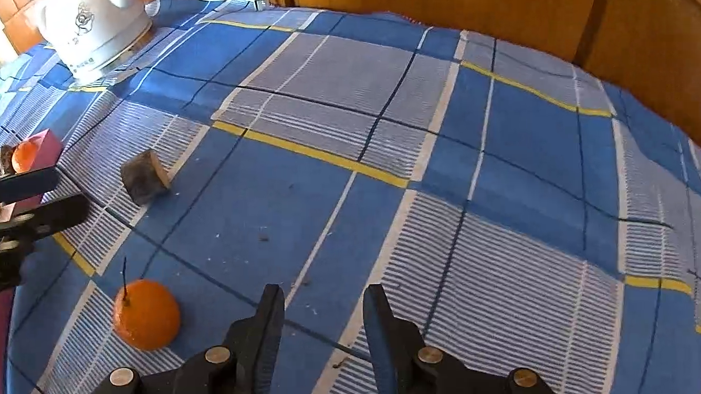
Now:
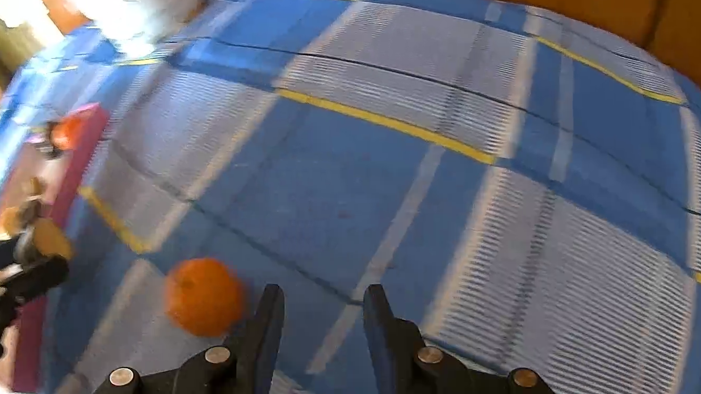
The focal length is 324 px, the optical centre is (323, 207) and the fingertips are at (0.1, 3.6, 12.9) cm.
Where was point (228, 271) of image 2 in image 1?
[168, 292]
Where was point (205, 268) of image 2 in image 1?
[149, 289]
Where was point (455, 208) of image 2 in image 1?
[370, 230]
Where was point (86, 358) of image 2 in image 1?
[47, 374]
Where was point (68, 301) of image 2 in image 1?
[25, 319]
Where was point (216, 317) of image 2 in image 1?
[161, 334]
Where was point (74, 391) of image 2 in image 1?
out of view
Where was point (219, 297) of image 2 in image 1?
[163, 316]
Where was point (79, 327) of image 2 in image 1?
[36, 344]
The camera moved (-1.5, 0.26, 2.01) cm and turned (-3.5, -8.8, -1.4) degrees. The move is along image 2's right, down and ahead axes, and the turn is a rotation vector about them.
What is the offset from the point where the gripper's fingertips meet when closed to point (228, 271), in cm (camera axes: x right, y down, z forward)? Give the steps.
In image 1: (168, 292)
Lens distortion: too large to triangulate
Depth by eye: about 15.9 cm
Right of the camera: about -4.9 cm
Down from the camera: about 3.3 cm
From the fingertips = (right, down, depth) - fingertips = (-4.9, 3.3, 15.9) - (0.1, 3.6, 12.9) = (-5.0, -0.3, 3.0) cm
Between the fingers? no
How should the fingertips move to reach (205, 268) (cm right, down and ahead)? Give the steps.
In image 1: (149, 289)
Lens distortion: too large to triangulate
Depth by eye: about 15.1 cm
Right of the camera: about -5.8 cm
Down from the camera: about 3.0 cm
From the fingertips = (right, down, depth) - fingertips = (-5.8, 3.0, 15.1) - (0.1, 3.6, 12.9) = (-5.9, -0.6, 2.2) cm
Between the fingers? no
